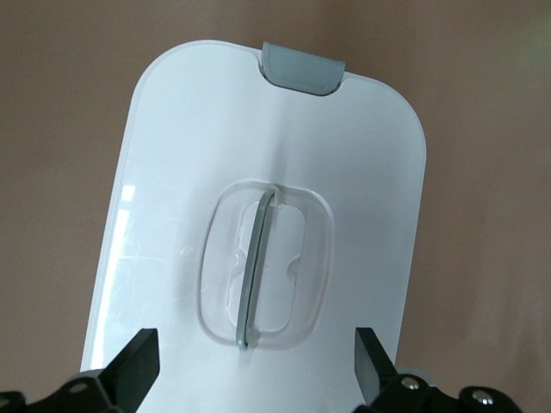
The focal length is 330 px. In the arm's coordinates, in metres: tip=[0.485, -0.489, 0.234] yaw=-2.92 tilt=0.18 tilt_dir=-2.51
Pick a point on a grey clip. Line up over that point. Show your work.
Grey clip: at (303, 68)
Spot straight below the gripper: (245, 292)
Offset right in the picture ≈ 0.050 m
Offset up in the picture ≈ 0.172 m
Picture right, in the arm's axes = (cos(yaw), sin(yaw)) = (cos(-2.92), sin(-2.92)) = (-0.976, -0.220)
Picture up, in the arm's axes = (-sin(yaw), cos(yaw)) = (0.220, -0.976)
Move = offset right × picture right + offset up × picture up = 0.050 × (-0.976, -0.220) + 0.172 × (0.220, -0.976) = (-0.011, -0.179) m
Target = tip + move = (0.485, -0.489) + (-0.011, -0.179) = (0.474, -0.668) m
Length of the move = √((-0.011)² + (-0.179)²) = 0.179 m
Lined up already (within 0.02 m)? 0.179 ≥ 0.02, so no
